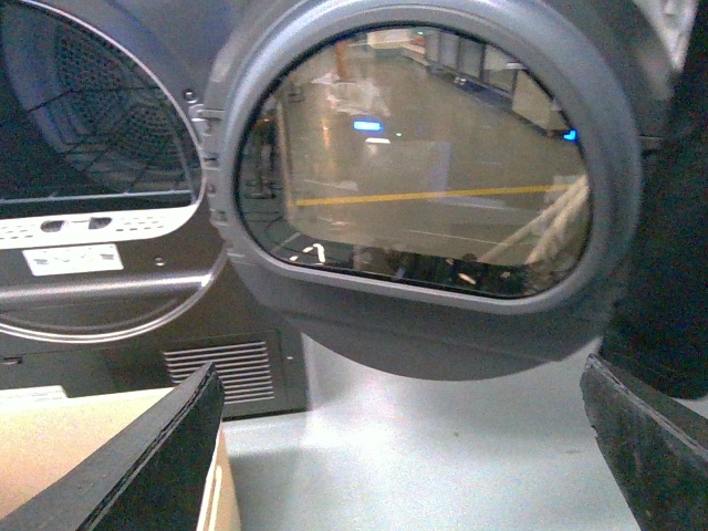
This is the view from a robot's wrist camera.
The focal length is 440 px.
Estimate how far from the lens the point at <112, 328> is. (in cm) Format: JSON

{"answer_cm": 67.8}

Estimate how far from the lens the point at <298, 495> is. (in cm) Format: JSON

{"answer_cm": 67.8}

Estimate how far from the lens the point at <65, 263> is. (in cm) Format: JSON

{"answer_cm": 65.0}

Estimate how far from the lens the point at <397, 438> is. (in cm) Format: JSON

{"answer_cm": 76.4}

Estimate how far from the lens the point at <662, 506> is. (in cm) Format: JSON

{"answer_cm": 7.7}

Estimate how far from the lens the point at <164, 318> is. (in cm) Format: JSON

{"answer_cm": 67.1}

